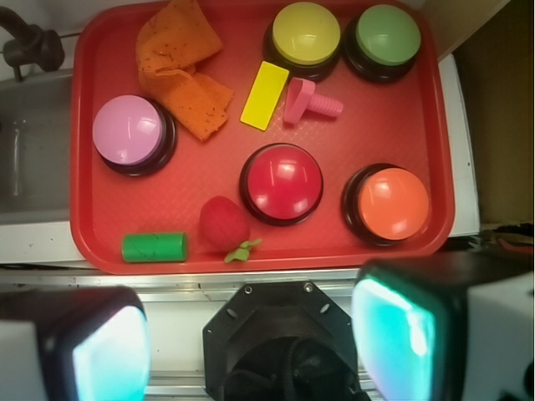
What's the minimum gripper opening that fits around the block? Report lengths in inches.
1.1 in
Measure the block for me, longest side. Report lengths in inches.
2.6 in
How far from the camera would you say the block is? Report lengths in inches.
10.6 in
The block seen at column 153, row 248 is how far from the green button seen at column 386, row 38? Report lengths in inches.
12.9 in
